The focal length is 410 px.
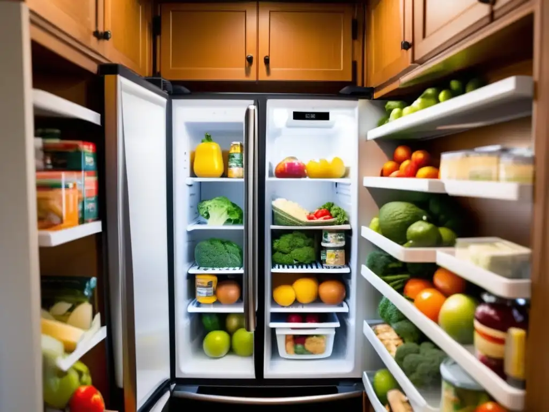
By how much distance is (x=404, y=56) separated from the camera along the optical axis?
58.3 inches

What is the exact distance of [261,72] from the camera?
1.89 metres

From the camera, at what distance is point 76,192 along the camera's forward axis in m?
1.18

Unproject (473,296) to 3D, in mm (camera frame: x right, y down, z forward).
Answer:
(587, 268, 1207)

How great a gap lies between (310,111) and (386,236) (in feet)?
2.29

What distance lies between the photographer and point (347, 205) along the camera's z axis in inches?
80.3

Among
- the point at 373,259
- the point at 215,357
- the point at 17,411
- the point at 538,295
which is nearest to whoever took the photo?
the point at 538,295

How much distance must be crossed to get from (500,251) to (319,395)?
1203 millimetres

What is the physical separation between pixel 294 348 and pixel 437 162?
1.12m

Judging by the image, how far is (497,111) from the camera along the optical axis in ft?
3.76

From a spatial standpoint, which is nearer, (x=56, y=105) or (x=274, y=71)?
(x=56, y=105)

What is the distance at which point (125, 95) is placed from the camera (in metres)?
1.38

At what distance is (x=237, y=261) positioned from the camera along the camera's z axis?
6.61ft

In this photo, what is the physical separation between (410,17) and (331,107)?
52 cm

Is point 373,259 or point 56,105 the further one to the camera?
point 373,259

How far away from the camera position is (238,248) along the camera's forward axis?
204cm

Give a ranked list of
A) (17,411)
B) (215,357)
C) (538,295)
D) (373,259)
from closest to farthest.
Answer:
(538,295) → (17,411) → (373,259) → (215,357)

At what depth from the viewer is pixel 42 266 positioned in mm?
1364

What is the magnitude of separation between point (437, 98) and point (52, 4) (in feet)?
3.94

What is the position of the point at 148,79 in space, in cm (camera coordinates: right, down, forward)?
(-52, -53, 171)

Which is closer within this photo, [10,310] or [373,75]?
[10,310]

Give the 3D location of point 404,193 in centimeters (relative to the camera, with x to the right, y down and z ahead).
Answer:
(57, -6, 180)

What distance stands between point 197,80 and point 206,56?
119 millimetres
